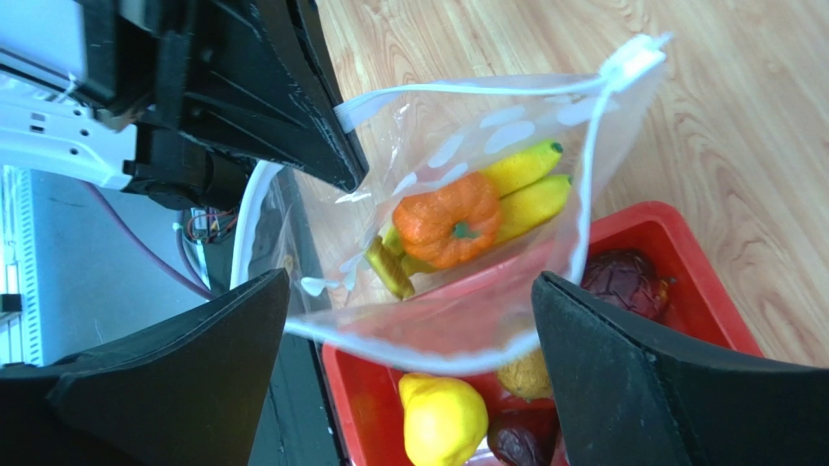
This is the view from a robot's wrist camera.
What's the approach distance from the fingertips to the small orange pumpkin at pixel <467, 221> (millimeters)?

Around 108 millimeters to go.

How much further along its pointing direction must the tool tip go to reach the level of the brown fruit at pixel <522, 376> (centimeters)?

About 3.6 centimeters along the axis.

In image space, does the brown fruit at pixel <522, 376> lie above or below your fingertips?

In the photo, the brown fruit at pixel <522, 376> is below the fingertips.

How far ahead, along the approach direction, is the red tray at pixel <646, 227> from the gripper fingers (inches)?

Something like 4.0 inches.

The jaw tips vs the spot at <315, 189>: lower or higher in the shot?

In the shot, the jaw tips appear lower than the spot at <315, 189>.

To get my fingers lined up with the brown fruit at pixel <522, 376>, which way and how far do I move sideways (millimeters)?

My estimate is 87 millimeters right.

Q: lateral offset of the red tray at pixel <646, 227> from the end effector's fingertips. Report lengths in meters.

0.162 meters right to line up with the red tray at pixel <646, 227>.

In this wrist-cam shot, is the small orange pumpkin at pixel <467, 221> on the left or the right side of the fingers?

Right for the small orange pumpkin at pixel <467, 221>.

